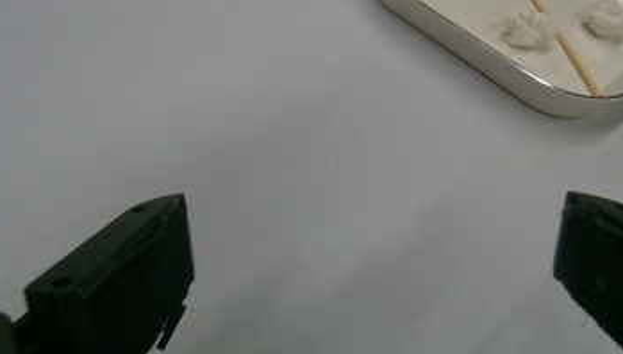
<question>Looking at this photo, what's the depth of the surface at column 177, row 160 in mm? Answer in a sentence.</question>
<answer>That's 155 millimeters.</answer>
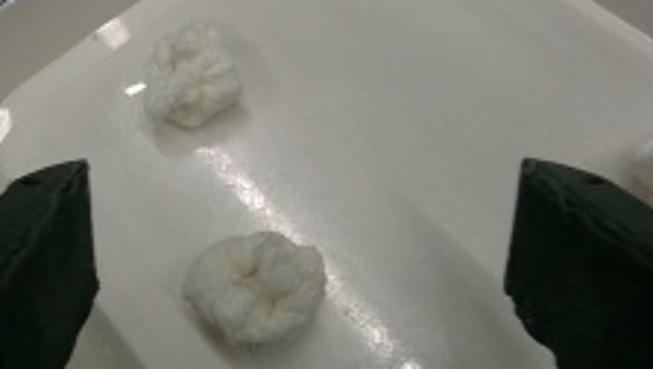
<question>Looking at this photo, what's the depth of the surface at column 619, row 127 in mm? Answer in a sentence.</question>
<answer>That's 141 millimeters.</answer>
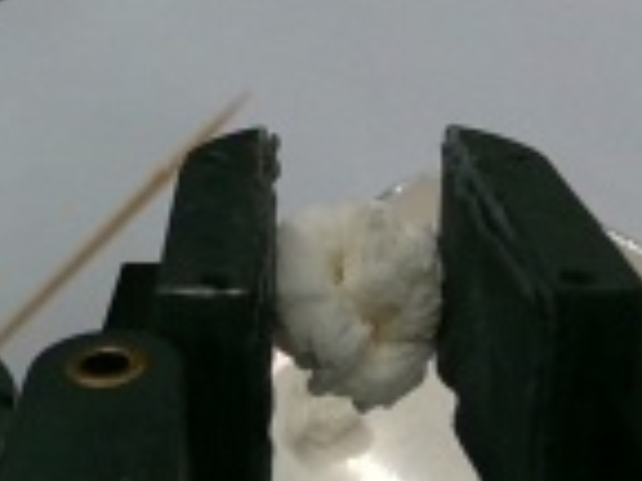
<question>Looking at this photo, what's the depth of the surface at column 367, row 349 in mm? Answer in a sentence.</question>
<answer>That's 92 millimeters.</answer>
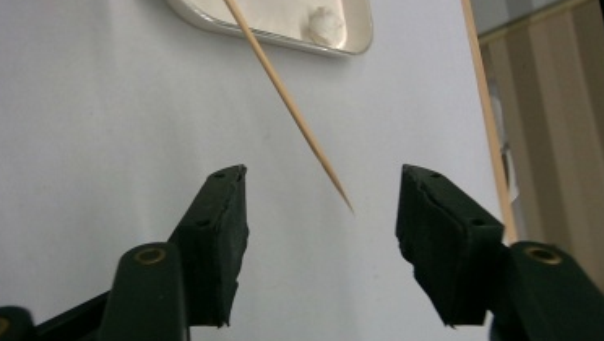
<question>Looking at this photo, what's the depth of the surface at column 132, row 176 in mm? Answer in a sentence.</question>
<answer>That's 139 millimeters.</answer>
